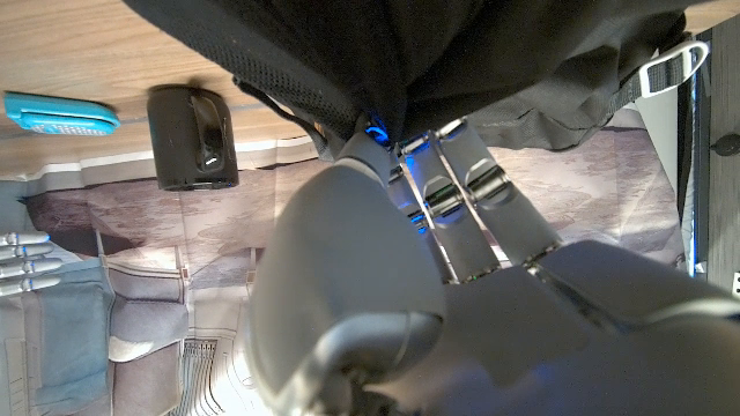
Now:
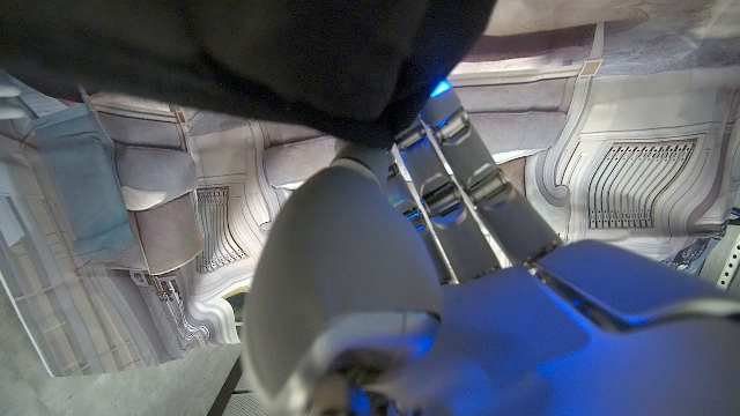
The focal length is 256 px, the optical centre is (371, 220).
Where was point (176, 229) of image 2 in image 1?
[154, 380]
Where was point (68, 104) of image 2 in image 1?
[83, 258]
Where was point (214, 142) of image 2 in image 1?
[212, 295]
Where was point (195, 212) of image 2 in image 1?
[179, 361]
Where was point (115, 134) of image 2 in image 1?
[118, 288]
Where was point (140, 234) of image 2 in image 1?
[114, 385]
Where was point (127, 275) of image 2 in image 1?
out of view
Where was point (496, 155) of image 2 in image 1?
hidden
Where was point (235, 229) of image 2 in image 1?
[216, 386]
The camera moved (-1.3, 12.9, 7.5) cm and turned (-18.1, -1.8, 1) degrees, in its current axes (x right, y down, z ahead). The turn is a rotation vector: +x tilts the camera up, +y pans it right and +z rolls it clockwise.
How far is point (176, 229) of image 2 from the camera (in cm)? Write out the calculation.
Match in image 1: (154, 380)
Lens distortion: small, but non-square pixels can throw off triangulation
Estimated depth ≈ 62.7 cm
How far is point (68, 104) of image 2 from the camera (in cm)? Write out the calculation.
Match in image 1: (83, 258)
Lens distortion: small, but non-square pixels can throw off triangulation
Estimated depth ≈ 56.5 cm
